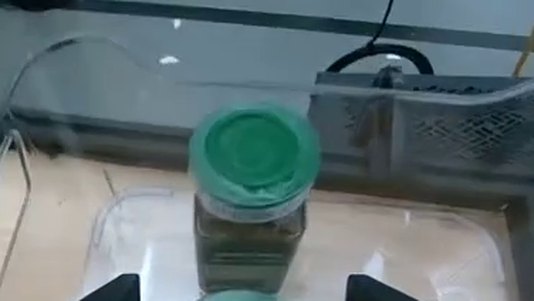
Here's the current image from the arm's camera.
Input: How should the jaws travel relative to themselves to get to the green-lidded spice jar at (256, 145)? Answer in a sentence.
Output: The arm brings its fingertips to the green-lidded spice jar at (256, 145) by translating the gripper 0.009 m right, 0.021 m up and 0.064 m forward.
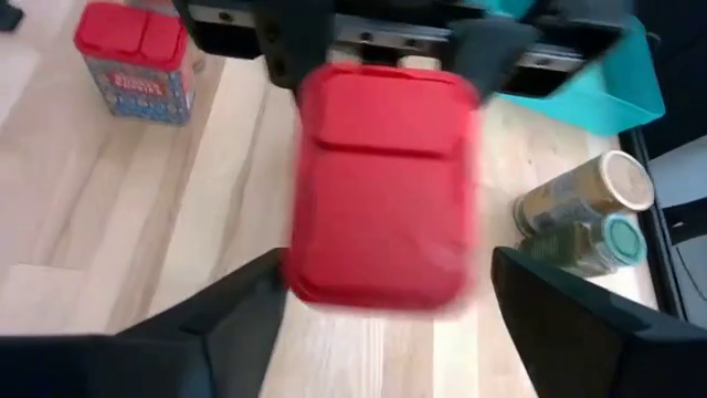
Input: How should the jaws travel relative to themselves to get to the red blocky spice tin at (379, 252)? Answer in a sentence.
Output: The arm brings its fingertips to the red blocky spice tin at (379, 252) by translating the gripper 0.005 m left, 0.014 m up and 0.020 m back.
